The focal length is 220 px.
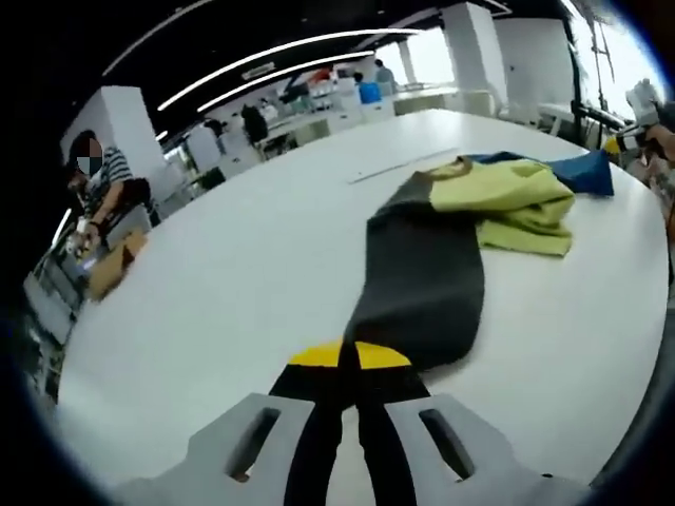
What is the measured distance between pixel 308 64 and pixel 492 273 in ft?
20.966

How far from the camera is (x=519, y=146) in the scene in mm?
401

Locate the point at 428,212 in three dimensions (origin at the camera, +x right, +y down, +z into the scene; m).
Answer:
(0.099, -0.045, 0.255)

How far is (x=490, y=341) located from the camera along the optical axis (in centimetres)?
14.9

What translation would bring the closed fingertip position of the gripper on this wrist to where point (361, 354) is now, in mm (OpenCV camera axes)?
(10, 0, -26)

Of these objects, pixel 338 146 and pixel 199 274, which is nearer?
pixel 199 274

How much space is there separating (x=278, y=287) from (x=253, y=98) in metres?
6.165

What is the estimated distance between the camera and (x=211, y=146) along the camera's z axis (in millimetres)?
1768

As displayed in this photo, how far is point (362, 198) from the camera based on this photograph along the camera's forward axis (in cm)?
37.7

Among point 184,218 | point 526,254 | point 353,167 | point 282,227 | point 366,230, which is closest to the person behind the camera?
point 526,254

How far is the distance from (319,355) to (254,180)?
72.5 centimetres

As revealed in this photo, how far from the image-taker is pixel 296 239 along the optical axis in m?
0.339

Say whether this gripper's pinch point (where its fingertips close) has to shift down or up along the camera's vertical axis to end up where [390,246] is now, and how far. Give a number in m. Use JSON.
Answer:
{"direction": "up", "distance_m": 0.055}

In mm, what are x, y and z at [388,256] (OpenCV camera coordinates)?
(45, 7, 240)

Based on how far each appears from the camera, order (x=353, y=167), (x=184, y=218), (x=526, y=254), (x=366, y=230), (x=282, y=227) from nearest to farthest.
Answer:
(x=526, y=254), (x=366, y=230), (x=282, y=227), (x=353, y=167), (x=184, y=218)

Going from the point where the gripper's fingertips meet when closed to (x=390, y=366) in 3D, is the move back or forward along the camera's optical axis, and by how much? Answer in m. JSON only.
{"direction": "back", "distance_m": 0.037}

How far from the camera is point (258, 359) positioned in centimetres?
20.4

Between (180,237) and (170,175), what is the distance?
2.353 m

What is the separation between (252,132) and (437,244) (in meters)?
2.193

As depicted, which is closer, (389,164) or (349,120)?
(389,164)

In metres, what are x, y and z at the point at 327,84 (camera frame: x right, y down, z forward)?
(-0.503, -4.319, 4.686)

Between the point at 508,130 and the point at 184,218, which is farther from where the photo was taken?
the point at 184,218

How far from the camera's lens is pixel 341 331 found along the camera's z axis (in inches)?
8.04

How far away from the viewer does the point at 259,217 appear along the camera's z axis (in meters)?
0.444

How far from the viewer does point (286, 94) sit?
4.629 meters

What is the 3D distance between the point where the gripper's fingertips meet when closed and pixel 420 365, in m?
0.058

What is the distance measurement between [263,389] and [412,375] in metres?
0.169
